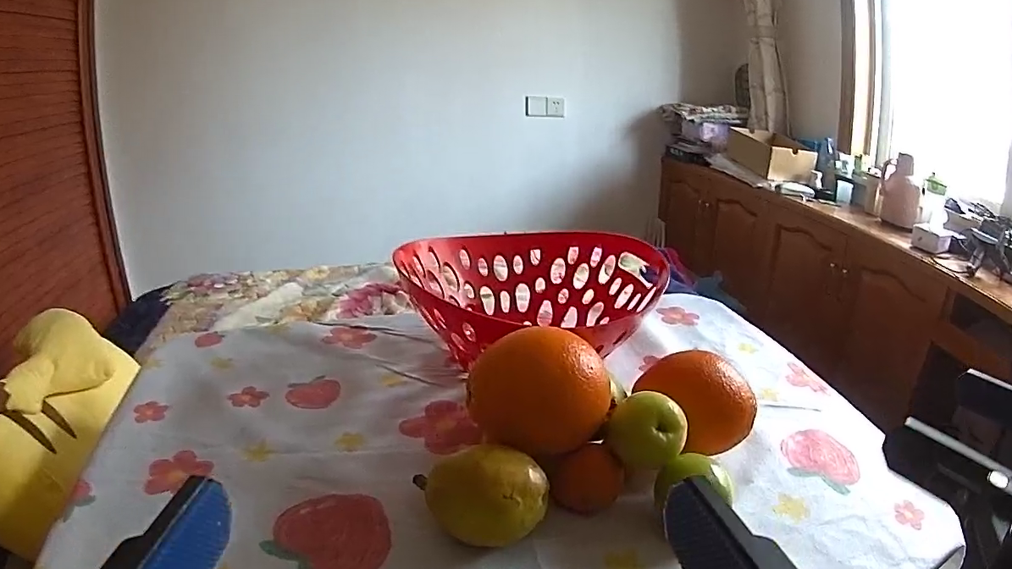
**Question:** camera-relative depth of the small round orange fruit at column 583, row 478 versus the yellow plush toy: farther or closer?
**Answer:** closer

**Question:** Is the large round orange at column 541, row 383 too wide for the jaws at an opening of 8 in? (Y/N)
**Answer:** N

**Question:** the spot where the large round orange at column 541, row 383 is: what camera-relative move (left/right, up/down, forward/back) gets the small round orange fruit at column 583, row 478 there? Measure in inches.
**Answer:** left: 1.2 in; up: 2.4 in; back: 0.5 in

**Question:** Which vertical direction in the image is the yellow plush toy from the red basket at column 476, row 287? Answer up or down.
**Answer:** down

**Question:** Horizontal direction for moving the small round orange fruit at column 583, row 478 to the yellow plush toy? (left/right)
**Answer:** left

